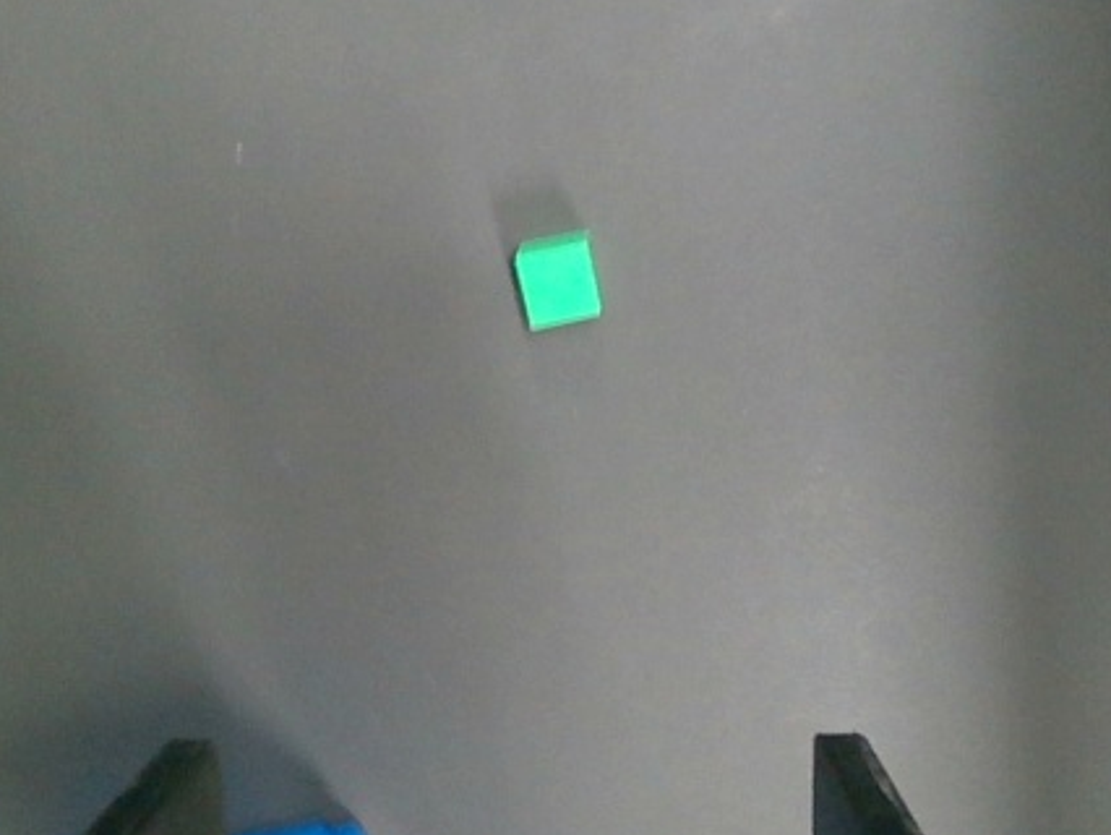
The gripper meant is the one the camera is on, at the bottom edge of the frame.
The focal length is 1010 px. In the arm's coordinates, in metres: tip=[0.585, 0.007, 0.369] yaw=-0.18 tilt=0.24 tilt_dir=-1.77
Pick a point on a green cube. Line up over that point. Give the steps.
Green cube: at (556, 264)
Spot straight below the gripper: (564, 320)
Gap right in the picture ≈ -0.003 m
Gap up in the picture ≈ 0.027 m
Picture right, in the arm's axes = (cos(yaw), sin(yaw)) = (cos(-0.18), sin(-0.18)) = (0.984, -0.179)
Picture up, in the arm's axes = (-sin(yaw), cos(yaw)) = (0.179, 0.984)
Move = gap right × picture right + gap up × picture up = -0.003 × (0.984, -0.179) + 0.027 × (0.179, 0.984) = (0.002, 0.027) m
New position = tip + move = (0.585, 0.007) + (0.002, 0.027) = (0.587, 0.034) m
Length of the move = √(0.002² + 0.027²) = 0.027 m
Lined up to begin with (within 0.02 m)? 0.027 ≥ 0.02, so no
